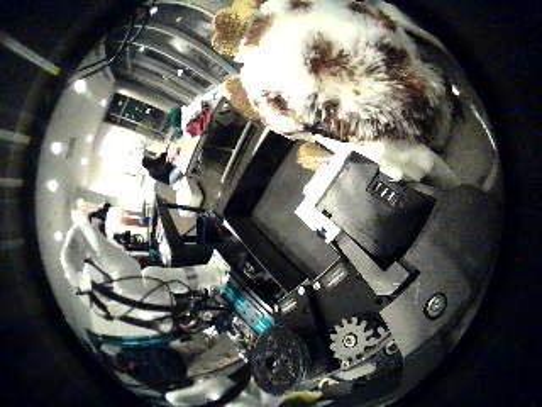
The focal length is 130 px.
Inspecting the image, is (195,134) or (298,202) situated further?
(195,134)

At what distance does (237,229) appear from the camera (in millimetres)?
397

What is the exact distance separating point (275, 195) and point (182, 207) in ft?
3.967

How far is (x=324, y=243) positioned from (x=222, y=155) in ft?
7.062

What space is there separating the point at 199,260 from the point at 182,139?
197.3 cm

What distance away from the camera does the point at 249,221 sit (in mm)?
499

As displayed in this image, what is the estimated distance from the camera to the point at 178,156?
4.961 feet

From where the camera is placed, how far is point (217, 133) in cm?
234.0

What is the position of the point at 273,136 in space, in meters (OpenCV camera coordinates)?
(0.015, -0.213, 0.394)

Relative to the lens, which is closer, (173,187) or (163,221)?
(163,221)

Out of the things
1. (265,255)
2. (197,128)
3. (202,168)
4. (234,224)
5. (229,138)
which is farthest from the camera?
(202,168)

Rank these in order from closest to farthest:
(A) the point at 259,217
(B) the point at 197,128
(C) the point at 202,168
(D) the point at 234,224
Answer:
1. (D) the point at 234,224
2. (A) the point at 259,217
3. (B) the point at 197,128
4. (C) the point at 202,168

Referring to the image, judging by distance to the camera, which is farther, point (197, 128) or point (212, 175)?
point (212, 175)

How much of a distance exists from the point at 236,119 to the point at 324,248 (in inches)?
98.33

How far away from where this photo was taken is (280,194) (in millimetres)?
468

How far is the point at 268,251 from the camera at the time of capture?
0.379 metres

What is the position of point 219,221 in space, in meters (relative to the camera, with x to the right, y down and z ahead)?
(-0.568, 0.235, 1.396)

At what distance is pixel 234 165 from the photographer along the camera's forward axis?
1761mm

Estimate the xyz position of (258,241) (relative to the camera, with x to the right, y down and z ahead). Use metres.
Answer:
(-0.034, 0.132, 0.401)

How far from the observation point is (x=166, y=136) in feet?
14.179

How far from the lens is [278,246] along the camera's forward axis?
43.3cm

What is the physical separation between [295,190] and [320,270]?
0.892 ft

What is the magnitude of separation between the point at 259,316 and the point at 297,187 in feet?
1.604
